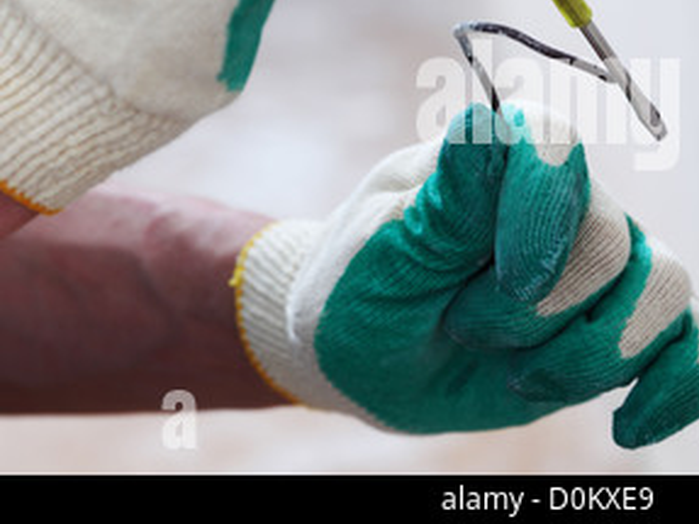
### I'd like the distance from the camera to point (412, 413).
Its depth is about 919 millimeters.

### I want to know how far the white and green work glove at (478, 293) is from the camera.
It's about 815 millimeters away.

### Distance, the knitted glove cuff at (273, 308) to the white and green work glove at (478, 293)?
Roughly 175 millimeters in a straight line.

### does the knitted glove cuff at (273, 308) exceed 1600 millimeters in distance from the camera
Write 1 for yes and 0 for no.
0

### I need to know which of point (208, 342) and point (500, 315) is farther from the camera.
It would be point (208, 342).

### Quick sanity check: point (147, 135) more than 600 millimeters out from the camera? Write 1 for yes and 0 for no.
1

